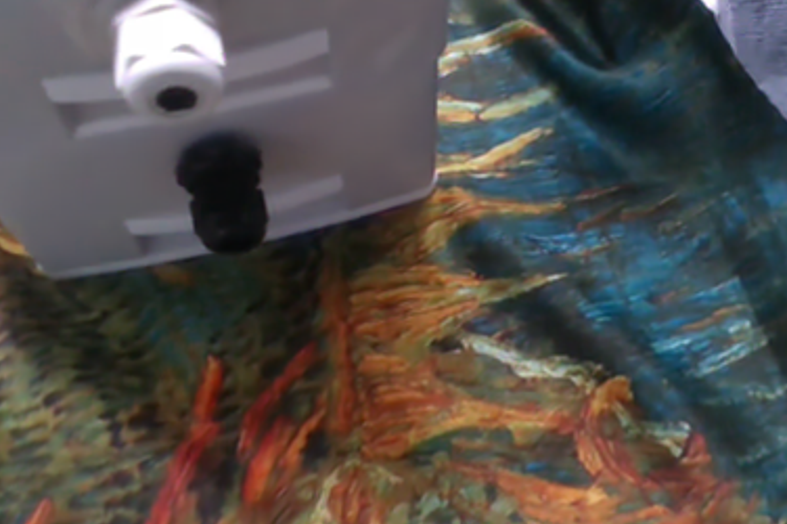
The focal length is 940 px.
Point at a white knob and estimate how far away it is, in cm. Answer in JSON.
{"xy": [166, 32], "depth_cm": 24.3}
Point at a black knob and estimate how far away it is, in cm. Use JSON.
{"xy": [222, 160], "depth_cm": 32.7}
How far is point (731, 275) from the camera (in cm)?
41.4
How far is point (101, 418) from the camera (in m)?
0.363
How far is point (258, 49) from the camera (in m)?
0.289
